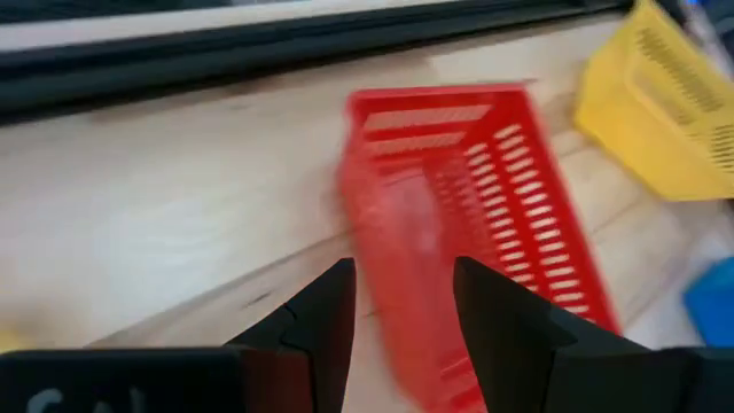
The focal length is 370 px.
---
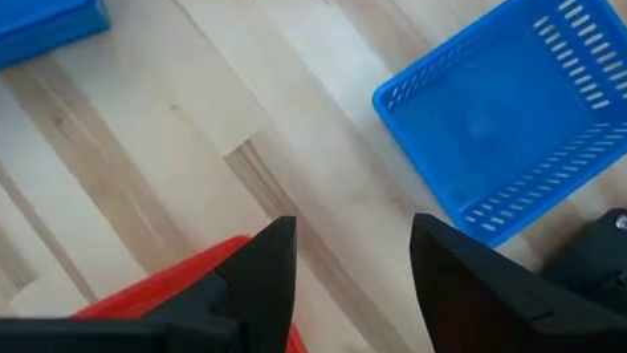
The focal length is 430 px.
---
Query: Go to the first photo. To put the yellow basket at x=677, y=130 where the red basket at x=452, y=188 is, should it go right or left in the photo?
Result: Left
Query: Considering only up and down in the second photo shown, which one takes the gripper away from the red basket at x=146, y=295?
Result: Up
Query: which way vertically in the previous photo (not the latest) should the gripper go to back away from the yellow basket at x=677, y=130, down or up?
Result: Down
